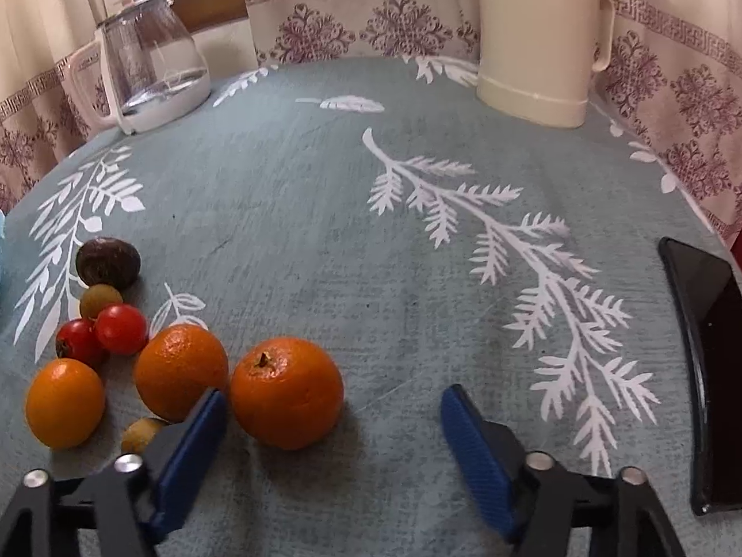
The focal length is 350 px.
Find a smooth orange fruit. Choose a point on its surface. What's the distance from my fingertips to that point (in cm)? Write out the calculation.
Where the fingertips would meet: at (336, 394), depth ≈ 12.9 cm
Smooth orange fruit: at (287, 386), depth ≈ 10.7 cm
Forward = object depth - fingertip depth = 10.7 - 12.9 = -2.2 cm
Right of the fingertips ≈ -1.6 cm
Down from the fingertips ≈ -0.9 cm
Distance = √(forward² + right² + down²) = √((-2.2)² + (-1.6)² + (-0.9)²) = 2.9 cm
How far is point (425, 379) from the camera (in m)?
0.132
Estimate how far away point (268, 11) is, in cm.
41.6
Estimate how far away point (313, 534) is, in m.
0.100
